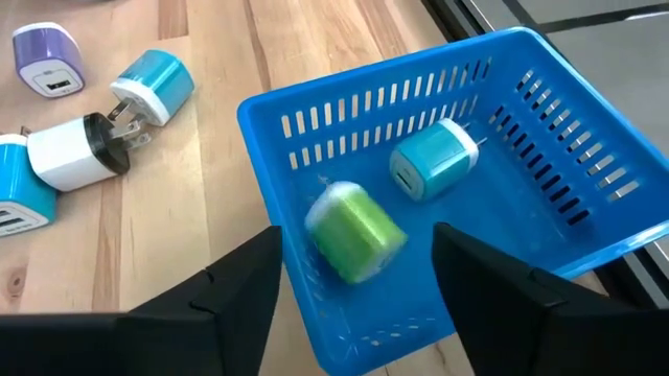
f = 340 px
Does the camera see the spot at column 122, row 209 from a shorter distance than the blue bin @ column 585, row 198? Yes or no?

No.

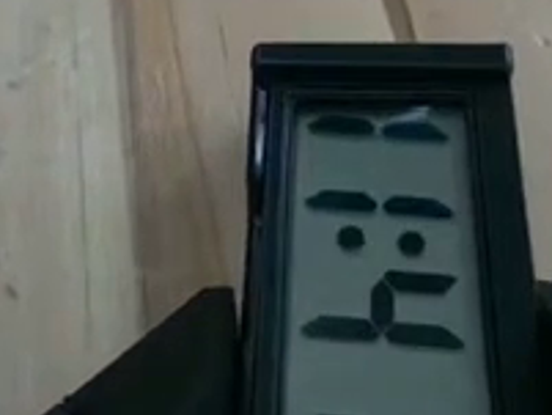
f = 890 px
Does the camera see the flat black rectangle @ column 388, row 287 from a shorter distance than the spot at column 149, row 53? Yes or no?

Yes.

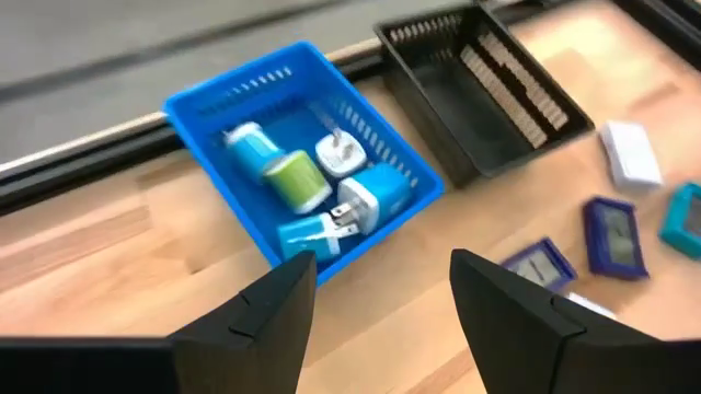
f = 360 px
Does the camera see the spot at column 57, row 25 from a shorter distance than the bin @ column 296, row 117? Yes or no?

No.

